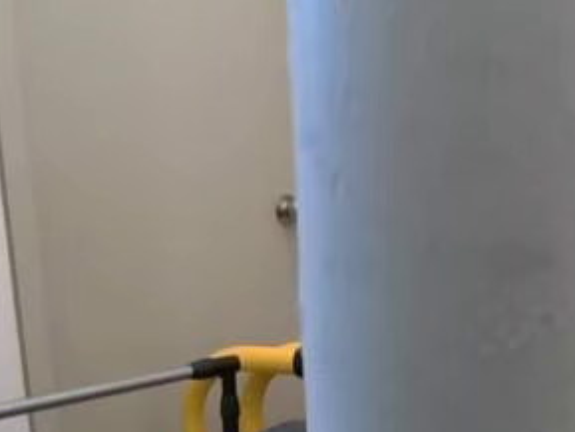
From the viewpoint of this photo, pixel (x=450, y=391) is 5.7 cm away.
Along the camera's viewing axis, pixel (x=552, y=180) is 5.4 cm out.
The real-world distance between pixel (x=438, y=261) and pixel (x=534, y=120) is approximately 1.1 cm.
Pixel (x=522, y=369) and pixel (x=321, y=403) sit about 1.6 cm from each other.
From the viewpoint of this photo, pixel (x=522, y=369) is 5.7 cm away.
